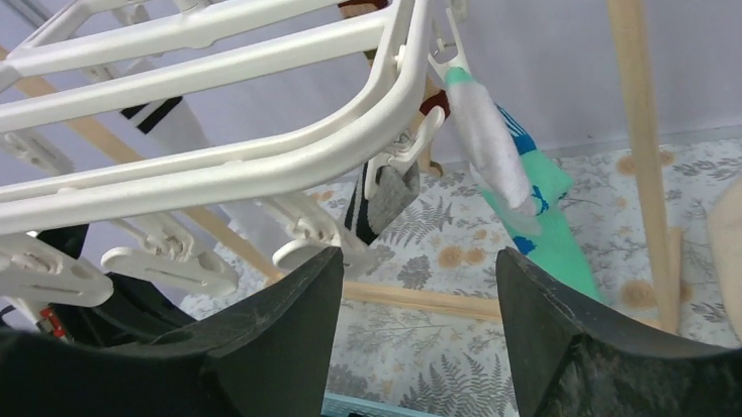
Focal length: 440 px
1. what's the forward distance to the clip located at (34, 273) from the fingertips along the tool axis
That'd be 4.5 centimeters.
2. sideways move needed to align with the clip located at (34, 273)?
Maybe 22.1 centimeters left.
